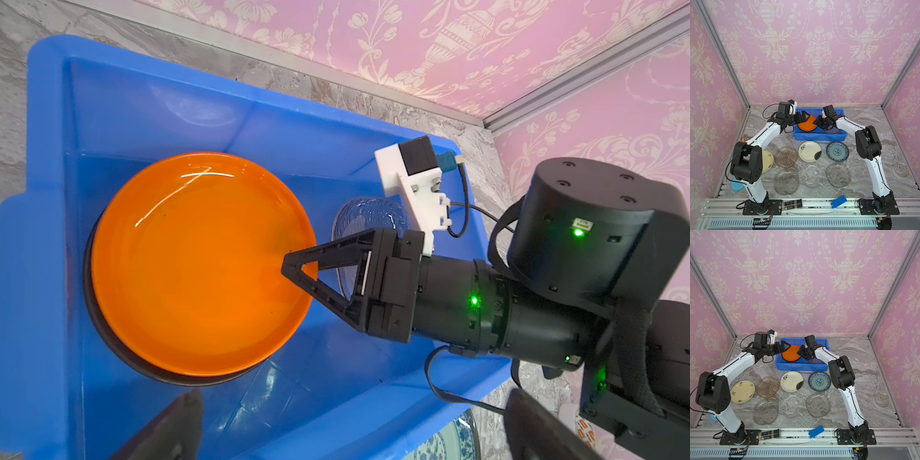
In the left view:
Measured against the claw, the mostly covered black plate @ (101, 332) lies left.
In the end effector's own frame, reaching the plastic bin @ (45, 193) takes a move of 5.0 inches to the left, 1.6 inches up and 2.5 inches forward.
The image puts the mostly covered black plate @ (101, 332) at a depth of 7.1 inches.
